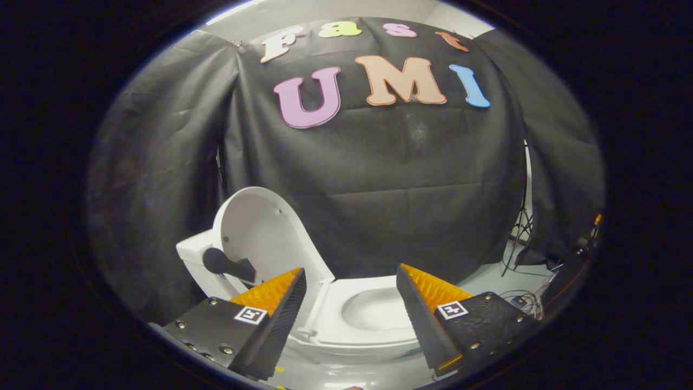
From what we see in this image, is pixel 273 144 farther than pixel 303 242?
Yes

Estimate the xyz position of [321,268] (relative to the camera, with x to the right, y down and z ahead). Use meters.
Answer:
(-0.109, 0.283, 0.608)

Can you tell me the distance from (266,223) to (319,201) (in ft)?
0.988

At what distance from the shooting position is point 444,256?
72.0 centimetres

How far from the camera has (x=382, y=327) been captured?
0.389 metres

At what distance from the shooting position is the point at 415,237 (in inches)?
27.92

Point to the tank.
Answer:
(190, 260)

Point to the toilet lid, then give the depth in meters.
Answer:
(260, 231), 0.413 meters

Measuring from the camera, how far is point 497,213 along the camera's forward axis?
65.0 cm

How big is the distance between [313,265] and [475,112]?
1013mm

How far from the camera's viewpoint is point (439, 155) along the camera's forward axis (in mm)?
627

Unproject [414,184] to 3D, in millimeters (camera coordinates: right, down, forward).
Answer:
(251, -77, 661)

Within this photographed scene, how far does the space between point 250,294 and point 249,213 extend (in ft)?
1.153

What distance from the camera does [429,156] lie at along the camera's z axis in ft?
2.077

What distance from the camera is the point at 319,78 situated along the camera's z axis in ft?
1.885

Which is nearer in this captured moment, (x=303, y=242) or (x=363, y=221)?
(x=303, y=242)

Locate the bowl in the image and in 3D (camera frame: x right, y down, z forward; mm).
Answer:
(373, 311), at (72, 396, 456)

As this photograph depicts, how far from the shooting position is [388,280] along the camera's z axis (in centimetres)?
51.7

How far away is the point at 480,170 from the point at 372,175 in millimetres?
486

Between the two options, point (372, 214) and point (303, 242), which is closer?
point (303, 242)
